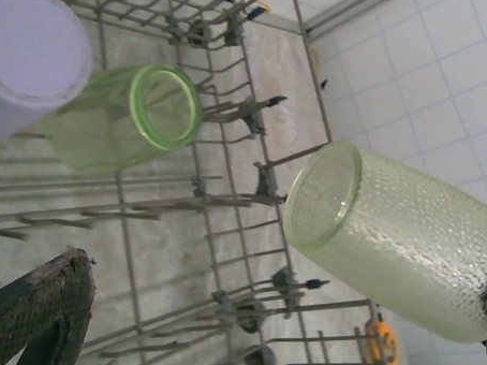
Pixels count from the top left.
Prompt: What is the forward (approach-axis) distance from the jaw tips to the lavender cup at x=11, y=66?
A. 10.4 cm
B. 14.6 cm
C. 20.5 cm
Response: A

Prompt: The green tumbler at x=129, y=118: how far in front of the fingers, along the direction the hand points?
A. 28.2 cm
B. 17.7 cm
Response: B

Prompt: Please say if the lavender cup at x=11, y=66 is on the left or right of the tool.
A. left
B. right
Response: A

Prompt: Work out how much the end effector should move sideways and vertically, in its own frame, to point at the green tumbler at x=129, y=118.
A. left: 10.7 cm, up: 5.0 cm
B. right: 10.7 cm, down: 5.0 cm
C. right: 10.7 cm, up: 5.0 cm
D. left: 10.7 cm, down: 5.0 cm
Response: D

